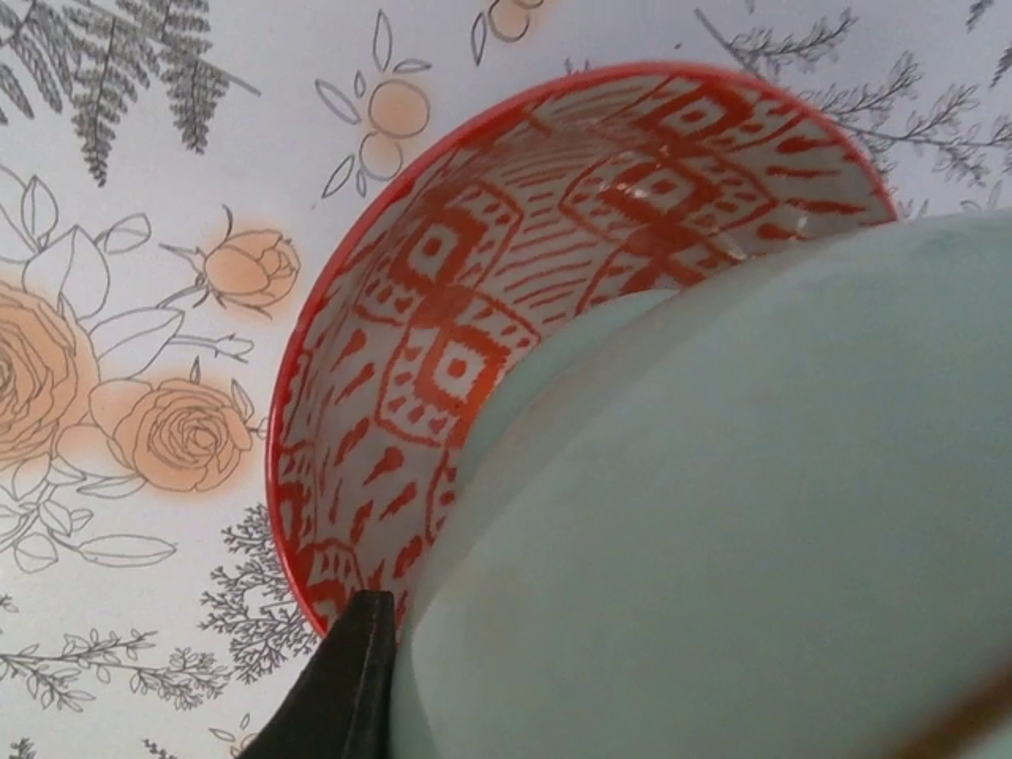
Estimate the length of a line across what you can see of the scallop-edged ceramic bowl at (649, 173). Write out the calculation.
True span ≈ 9.4 cm
Opposite edges: (269, 501), (778, 90)
Span in the image = √((778 − 269)² + (501 − 90)²) = 654 px
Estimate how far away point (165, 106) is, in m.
0.13
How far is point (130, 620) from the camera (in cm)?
16.0
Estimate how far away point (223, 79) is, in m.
0.13
